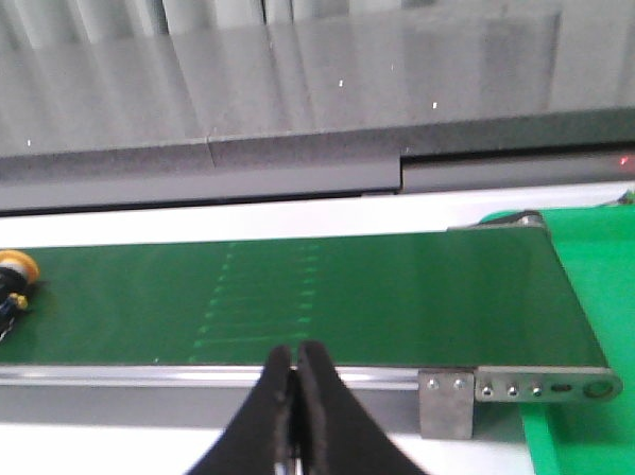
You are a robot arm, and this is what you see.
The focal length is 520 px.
**Question:** Relative to the round yellow-orange cap located at (3,257), which way is the green tray located at (582,444) in the photo: right or left?
**Answer:** right

**Question:** To reach the green tray located at (582,444), which way would the metal bracket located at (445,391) need to slide across the image, right or left?
**Answer:** right

**Question:** To get to the round yellow-orange cap located at (3,257), does the metal bracket need to travel up or down in the frame?
**Answer:** up

**Question:** Up or down: which image direction moves the gripper away from the green tray located at (582,444)?
**Answer:** up

